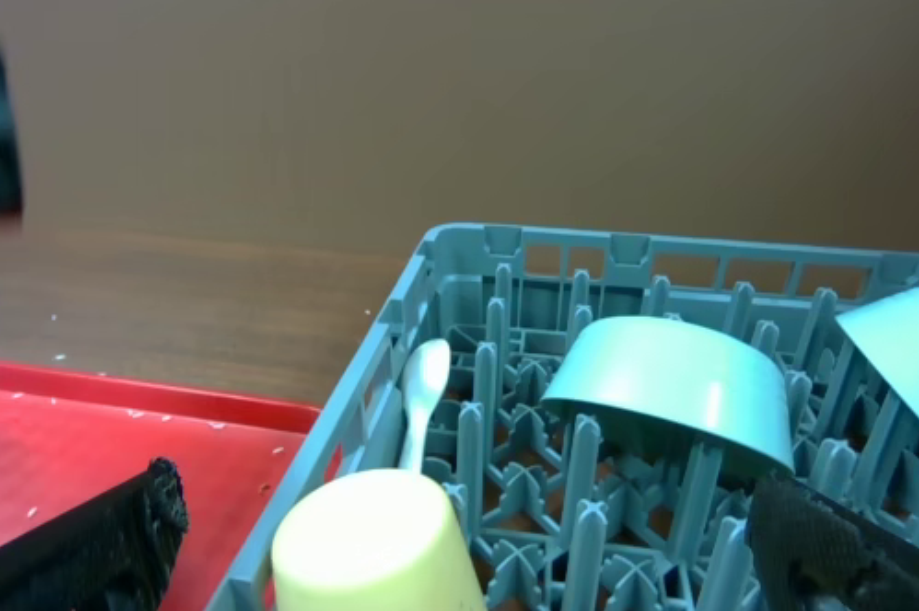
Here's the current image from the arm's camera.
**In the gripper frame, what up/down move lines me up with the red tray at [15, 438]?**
17.6 cm down.

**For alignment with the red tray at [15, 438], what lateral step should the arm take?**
28.8 cm left.

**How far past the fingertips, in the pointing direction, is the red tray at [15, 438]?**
22.7 cm.

